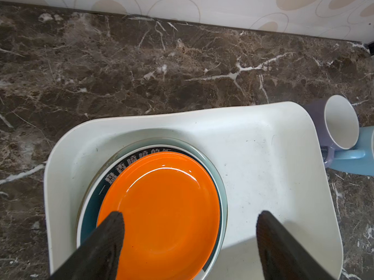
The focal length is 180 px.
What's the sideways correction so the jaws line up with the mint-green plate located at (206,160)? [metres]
Right: 0.029 m.

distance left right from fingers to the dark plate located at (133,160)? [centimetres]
Left: 6.8 cm.

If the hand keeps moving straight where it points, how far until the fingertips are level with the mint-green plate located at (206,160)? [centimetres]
16.1 cm.

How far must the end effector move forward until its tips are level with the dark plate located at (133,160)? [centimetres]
12.4 cm.

